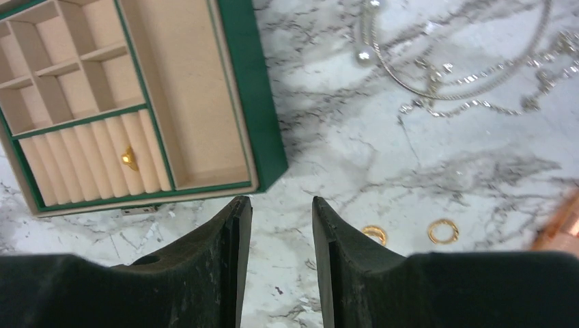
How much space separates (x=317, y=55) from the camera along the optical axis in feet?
0.735

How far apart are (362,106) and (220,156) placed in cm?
11.4

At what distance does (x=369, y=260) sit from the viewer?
7.0 centimetres

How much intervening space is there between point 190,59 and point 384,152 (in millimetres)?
159

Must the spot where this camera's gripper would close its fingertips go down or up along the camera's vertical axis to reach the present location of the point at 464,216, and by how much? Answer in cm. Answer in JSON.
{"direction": "down", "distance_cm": 2.0}

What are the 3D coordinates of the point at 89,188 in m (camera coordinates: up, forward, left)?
(-0.019, 0.246, 0.170)

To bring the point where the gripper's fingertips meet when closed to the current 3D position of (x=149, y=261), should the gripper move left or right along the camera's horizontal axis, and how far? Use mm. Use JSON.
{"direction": "left", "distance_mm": 29}

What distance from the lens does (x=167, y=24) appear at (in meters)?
0.202

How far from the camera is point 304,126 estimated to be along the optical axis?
241 millimetres

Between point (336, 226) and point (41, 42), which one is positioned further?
point (41, 42)

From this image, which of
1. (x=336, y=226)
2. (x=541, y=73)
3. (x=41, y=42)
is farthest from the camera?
(x=41, y=42)

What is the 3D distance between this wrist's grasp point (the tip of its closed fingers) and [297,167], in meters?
0.105

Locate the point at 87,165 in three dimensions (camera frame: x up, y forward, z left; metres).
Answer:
(0.000, 0.241, 0.167)

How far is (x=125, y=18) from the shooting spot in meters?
0.194

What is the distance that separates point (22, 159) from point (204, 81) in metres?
0.187

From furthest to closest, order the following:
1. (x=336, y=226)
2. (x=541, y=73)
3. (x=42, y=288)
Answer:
(x=541, y=73)
(x=336, y=226)
(x=42, y=288)

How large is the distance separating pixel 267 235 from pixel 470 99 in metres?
0.199

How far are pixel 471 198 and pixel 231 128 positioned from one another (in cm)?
18.7

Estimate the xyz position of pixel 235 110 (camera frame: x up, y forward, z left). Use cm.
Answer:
(3.5, 18.7, 3.5)

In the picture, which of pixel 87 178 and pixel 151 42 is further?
pixel 87 178

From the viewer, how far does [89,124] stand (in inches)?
8.96

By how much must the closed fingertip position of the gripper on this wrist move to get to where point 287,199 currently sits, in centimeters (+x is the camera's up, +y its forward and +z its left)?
(-1.1, 11.4, -0.2)

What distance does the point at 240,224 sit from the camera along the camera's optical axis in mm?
118

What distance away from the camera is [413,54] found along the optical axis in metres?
0.207

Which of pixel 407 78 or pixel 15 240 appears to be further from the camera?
pixel 15 240

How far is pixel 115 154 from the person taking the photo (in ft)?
0.756

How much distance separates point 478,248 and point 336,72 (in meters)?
0.178
